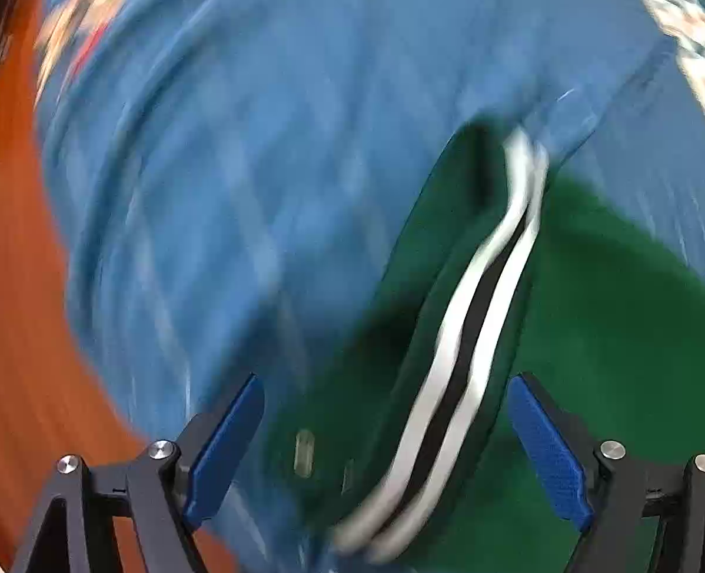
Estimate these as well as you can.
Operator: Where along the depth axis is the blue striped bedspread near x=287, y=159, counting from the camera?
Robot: The camera sees the blue striped bedspread near x=287, y=159 at a depth of 221 mm.
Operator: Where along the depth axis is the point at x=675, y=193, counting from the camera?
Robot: The camera sees the point at x=675, y=193 at a depth of 295 mm.
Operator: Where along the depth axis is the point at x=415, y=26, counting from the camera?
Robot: The camera sees the point at x=415, y=26 at a depth of 249 mm.
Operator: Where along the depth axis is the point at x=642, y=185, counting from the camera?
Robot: The camera sees the point at x=642, y=185 at a depth of 281 mm.
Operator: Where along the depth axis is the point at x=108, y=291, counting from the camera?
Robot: The camera sees the point at x=108, y=291 at a depth of 198 mm.
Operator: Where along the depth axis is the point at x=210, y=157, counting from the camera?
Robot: The camera sees the point at x=210, y=157 at a depth of 211 mm.
